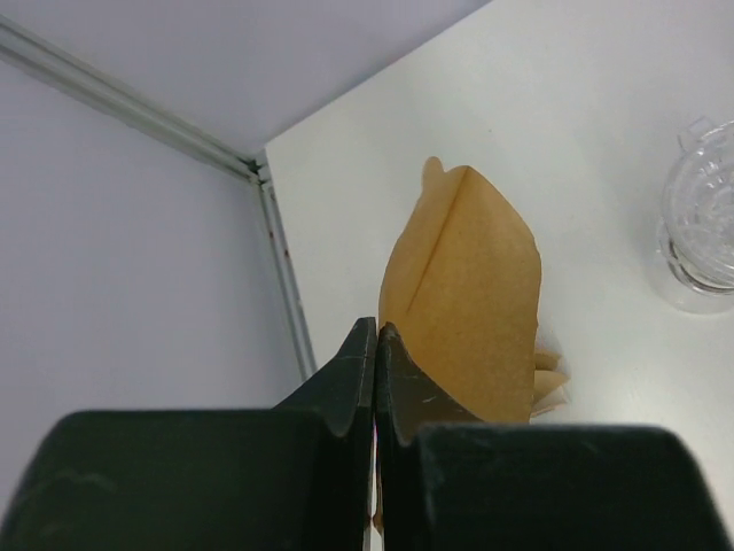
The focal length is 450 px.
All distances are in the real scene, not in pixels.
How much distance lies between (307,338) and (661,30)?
565 mm

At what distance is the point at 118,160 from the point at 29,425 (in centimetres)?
32.1

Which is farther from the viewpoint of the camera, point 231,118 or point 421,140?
point 231,118

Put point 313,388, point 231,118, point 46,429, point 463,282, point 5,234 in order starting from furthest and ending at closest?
point 231,118 → point 5,234 → point 46,429 → point 463,282 → point 313,388

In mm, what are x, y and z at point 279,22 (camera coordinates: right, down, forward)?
(-114, -308, 540)

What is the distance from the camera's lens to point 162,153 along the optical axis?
0.610m

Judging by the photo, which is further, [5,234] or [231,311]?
[231,311]

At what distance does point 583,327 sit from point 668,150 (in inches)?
8.05

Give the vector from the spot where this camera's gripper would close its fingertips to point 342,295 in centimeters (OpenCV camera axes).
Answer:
(-4.3, 0.7, 46.5)

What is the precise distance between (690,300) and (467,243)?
0.393 m

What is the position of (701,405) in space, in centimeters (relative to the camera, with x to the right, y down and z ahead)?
(30.6, 12.0, 41.2)

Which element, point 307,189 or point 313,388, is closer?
point 313,388

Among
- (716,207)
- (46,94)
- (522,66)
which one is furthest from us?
(522,66)

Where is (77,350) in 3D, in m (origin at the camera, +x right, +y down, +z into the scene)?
(-0.273, 0.069, 0.410)

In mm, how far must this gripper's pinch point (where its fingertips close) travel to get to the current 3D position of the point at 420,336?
16

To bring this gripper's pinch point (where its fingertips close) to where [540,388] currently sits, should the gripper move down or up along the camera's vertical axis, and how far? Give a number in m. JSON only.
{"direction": "down", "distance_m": 0.096}

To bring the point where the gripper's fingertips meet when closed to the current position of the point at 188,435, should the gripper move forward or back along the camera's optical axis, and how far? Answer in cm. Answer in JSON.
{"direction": "back", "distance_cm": 11.6}

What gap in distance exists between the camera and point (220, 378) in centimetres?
54.8

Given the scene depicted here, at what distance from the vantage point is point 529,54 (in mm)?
551

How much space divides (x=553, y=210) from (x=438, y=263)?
1.340 ft

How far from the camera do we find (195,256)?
1.935ft

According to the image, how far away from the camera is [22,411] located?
1.159 feet

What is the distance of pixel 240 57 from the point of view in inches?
22.48

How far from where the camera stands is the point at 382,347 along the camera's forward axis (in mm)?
118

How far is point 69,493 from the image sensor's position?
0.100 feet

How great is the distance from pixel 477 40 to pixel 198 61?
14.20 inches

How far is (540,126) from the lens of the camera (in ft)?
1.735
